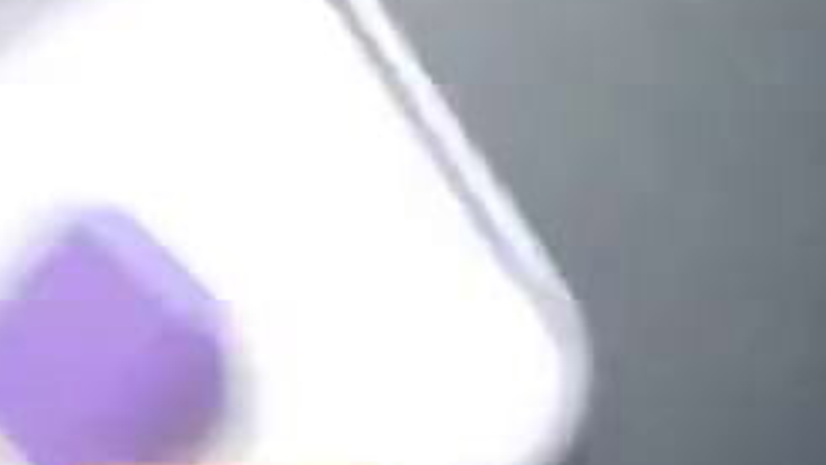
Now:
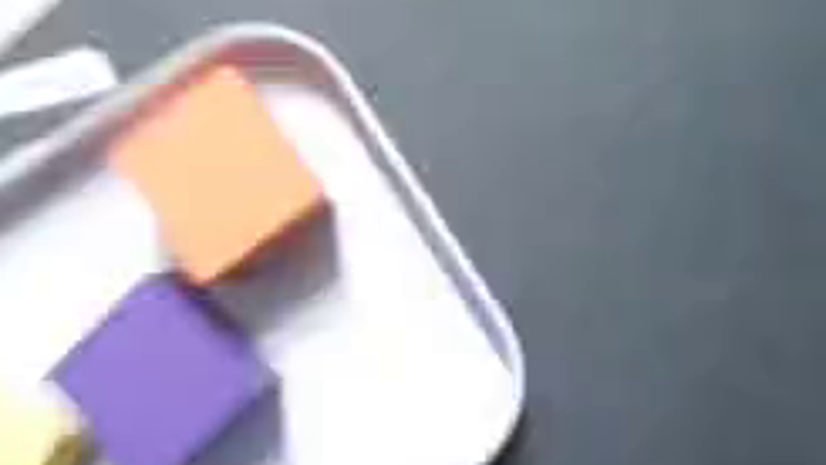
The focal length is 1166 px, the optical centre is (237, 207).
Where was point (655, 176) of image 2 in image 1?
[771, 71]
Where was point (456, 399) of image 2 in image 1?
[498, 377]
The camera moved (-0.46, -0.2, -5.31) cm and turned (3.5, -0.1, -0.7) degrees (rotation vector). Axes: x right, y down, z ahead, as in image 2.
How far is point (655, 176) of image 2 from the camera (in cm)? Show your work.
Match in image 1: (771, 71)
Lens distortion: small
Corrected for the turn = (771, 71) rotated by (-3.5, 0.1, 0.7) degrees = (772, 149)
Disparity in x = 772 - 655 = 117 px
Pixels from centre = 772 - 237 = 535 px
Depth = (focal length · move right - pixels from centre · move ahead) / disparity = (1166 · (-0.46) - 535 · (-5.31)) / 117 = (-536.36 - (-2840.85)) / 117 = 2304.49 / 117 = 19.7 cm
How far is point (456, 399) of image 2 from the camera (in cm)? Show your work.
Match in image 1: (498, 377)
Lens distortion: small
Corrected for the turn = (498, 377) rotated by (-3.5, 0.1, 0.7) degrees = (500, 454)
Disparity in y = 454 - 399 = 55 px
Pixels from centre = 454 - 207 = 247 px
Depth = (focal length · move down - pixels from centre · move ahead) / disparity = (1166 · (-0.2) - 247 · (-5.31)) / 55 = (-233.2 - (-1311.57)) / 55 = 1078.37 / 55 = 19.6 cm
